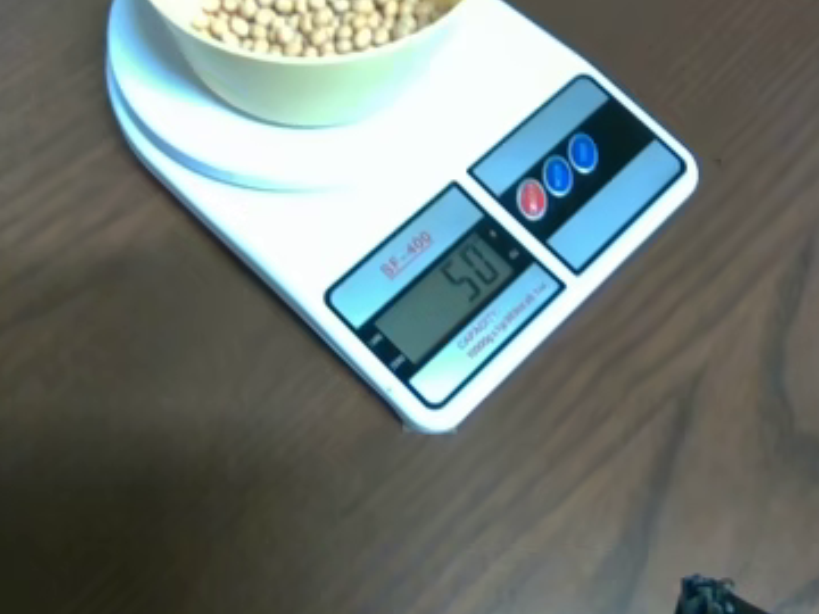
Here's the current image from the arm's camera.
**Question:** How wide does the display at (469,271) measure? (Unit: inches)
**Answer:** ~0.8 inches

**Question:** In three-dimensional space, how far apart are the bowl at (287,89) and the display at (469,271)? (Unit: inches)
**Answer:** ~3.4 inches

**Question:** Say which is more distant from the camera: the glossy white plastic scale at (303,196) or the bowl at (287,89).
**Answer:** The glossy white plastic scale

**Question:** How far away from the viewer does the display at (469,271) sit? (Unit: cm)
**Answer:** ~25.5 centimeters

